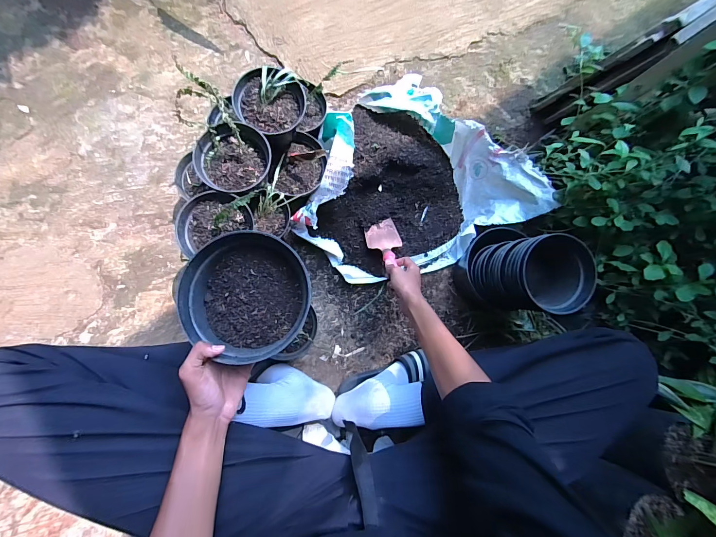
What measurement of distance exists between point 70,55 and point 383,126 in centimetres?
74.1

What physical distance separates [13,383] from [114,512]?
0.193 meters

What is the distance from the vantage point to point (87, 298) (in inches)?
27.54

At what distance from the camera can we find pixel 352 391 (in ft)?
2.124

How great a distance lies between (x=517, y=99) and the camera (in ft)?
2.982

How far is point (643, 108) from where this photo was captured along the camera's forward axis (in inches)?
25.02

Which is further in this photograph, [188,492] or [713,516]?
[713,516]

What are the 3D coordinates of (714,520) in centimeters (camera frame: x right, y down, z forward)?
(52.4, 37.1, 48.3)

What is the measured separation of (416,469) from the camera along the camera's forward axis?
0.461 m

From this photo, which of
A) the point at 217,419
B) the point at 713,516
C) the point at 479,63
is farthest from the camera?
the point at 479,63

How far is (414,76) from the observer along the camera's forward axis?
81.5 centimetres

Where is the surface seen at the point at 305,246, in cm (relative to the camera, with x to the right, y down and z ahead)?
(-12.4, -5.0, 77.4)

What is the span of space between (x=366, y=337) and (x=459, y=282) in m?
0.264

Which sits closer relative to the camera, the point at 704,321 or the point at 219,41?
the point at 704,321

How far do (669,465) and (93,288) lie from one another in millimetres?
1183

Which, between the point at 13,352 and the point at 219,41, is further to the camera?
the point at 219,41

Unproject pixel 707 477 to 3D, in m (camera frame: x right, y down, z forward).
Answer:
(0.637, 0.383, 0.599)

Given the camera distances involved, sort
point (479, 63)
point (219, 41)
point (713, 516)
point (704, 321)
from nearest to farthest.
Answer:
1. point (713, 516)
2. point (704, 321)
3. point (219, 41)
4. point (479, 63)

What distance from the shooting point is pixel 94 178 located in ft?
2.407

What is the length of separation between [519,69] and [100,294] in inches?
47.04

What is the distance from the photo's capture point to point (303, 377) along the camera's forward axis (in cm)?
64.0

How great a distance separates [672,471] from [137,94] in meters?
1.344

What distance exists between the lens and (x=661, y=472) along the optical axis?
582mm
